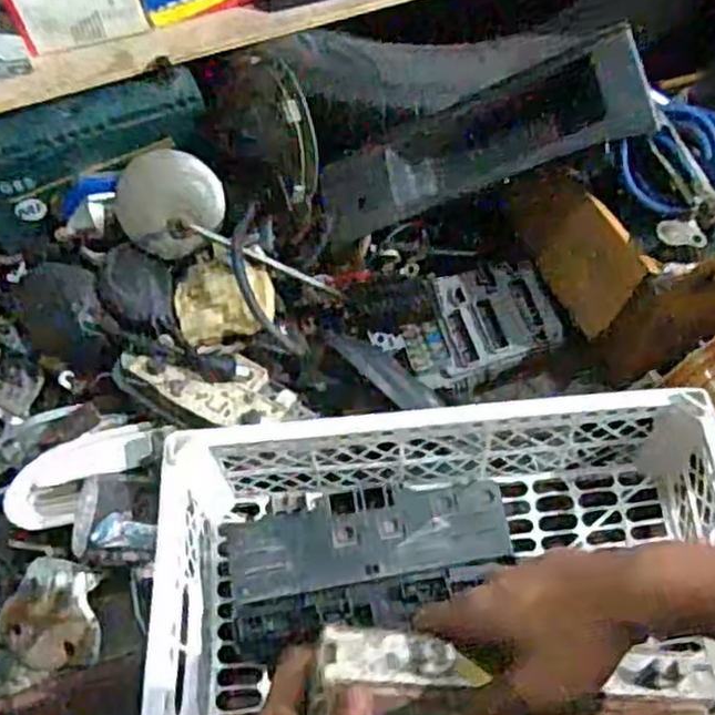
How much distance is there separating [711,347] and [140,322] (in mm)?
523

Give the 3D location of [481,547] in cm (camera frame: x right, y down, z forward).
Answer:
(9.8, 14.8, 60.5)

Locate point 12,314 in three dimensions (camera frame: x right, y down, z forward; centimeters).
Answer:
(-34.0, -4.2, 82.4)

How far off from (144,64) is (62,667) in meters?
0.540

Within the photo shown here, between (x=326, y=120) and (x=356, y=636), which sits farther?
(x=326, y=120)

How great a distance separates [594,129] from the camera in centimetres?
66.9

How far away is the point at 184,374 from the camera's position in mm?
728

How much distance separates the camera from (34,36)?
742mm

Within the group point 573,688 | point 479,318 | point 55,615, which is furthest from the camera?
point 479,318

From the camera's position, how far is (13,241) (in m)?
0.809

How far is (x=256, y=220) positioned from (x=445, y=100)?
8.44 inches

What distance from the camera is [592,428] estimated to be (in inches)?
26.12

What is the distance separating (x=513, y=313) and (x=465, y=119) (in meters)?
0.188

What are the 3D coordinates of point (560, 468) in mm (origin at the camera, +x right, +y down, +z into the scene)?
(191, 104, 721)

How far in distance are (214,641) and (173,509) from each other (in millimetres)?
124

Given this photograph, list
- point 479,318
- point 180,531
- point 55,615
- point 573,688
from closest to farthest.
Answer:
point 573,688 < point 180,531 < point 55,615 < point 479,318

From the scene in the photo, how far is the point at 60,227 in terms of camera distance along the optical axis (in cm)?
80.1

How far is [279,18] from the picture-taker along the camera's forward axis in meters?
0.779

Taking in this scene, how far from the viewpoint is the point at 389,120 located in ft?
2.425

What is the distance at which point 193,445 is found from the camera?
63.7 centimetres

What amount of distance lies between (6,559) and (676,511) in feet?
1.945

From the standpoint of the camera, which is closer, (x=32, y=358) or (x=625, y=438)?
(x=625, y=438)

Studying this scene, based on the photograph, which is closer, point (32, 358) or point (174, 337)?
point (174, 337)
